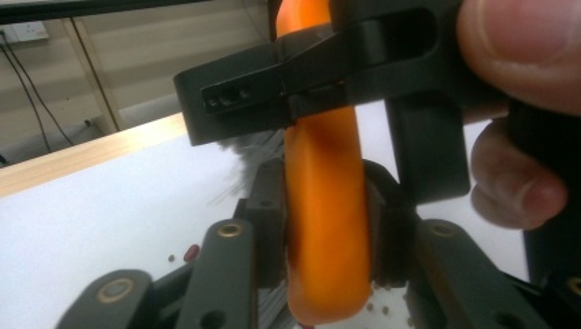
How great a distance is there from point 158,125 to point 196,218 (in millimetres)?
233

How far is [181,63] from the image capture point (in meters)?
1.422

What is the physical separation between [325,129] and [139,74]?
4.880 ft

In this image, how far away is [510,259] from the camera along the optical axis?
239mm

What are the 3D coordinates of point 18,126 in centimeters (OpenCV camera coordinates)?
(-101.2, -14.1, 109.7)

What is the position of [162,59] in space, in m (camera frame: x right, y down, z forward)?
(-0.593, -0.485, 1.366)

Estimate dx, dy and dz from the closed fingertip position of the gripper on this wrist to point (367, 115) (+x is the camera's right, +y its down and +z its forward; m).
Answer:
(0.101, -0.077, 0.312)

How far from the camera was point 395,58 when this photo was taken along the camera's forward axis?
0.211 feet

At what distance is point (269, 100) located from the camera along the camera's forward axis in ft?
0.312

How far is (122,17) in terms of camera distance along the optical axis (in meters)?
1.202

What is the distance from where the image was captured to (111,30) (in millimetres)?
1199

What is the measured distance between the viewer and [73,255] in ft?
0.800

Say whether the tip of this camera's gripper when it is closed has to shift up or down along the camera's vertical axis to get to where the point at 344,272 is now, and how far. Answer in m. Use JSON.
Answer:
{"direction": "down", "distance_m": 0.022}

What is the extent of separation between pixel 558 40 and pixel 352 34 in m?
0.035

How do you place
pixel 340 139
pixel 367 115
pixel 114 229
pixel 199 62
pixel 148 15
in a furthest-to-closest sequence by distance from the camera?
1. pixel 199 62
2. pixel 148 15
3. pixel 367 115
4. pixel 114 229
5. pixel 340 139

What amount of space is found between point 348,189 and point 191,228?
0.708 feet

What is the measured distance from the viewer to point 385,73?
0.064 metres

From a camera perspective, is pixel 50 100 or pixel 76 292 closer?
pixel 76 292

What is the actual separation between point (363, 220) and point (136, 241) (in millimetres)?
235

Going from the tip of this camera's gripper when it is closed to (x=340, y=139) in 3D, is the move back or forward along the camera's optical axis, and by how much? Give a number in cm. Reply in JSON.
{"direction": "back", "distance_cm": 2.8}

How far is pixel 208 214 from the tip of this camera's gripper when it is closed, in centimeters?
19.1

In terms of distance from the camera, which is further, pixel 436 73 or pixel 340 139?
pixel 340 139

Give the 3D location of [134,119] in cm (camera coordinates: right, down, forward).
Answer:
(-88.3, -25.4, 167.7)

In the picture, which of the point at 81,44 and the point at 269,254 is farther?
the point at 81,44

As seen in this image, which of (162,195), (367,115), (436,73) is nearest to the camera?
(436,73)

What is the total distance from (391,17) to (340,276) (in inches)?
2.56

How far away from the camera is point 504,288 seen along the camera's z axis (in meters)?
0.052
